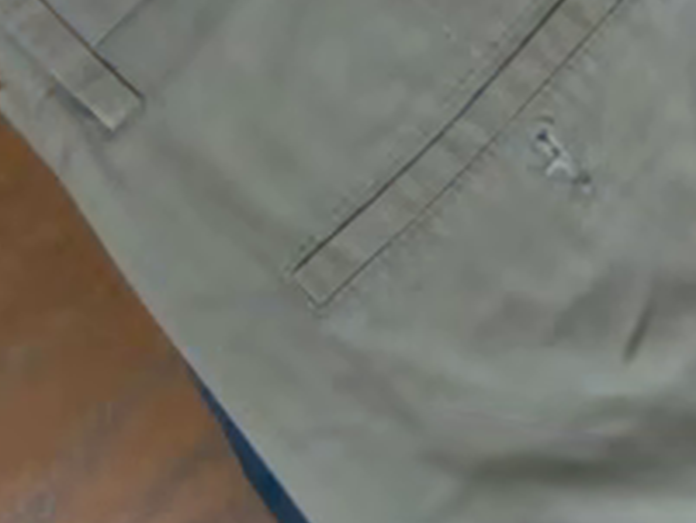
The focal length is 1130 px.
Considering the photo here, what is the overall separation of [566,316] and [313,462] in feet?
0.236

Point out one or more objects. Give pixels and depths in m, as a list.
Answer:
- welt pocket [514,84]: 0.276 m

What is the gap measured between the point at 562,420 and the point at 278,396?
7.1cm

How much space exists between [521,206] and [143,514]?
0.126 metres

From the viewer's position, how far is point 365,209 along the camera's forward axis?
0.274 metres

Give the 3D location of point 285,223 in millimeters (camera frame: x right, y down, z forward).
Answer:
(-15, -9, 272)

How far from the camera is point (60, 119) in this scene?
265mm

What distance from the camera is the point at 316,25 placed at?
272mm

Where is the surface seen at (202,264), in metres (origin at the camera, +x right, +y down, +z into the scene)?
(-0.034, 0.001, 0.270)

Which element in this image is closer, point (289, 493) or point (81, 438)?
point (289, 493)

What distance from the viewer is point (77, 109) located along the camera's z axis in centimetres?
26.6

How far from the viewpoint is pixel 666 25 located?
0.278 meters

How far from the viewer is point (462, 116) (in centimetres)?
27.6

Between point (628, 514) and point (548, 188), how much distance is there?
0.274 feet

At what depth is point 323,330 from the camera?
0.272 m

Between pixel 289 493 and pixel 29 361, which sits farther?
pixel 29 361

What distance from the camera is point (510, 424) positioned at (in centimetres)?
27.5
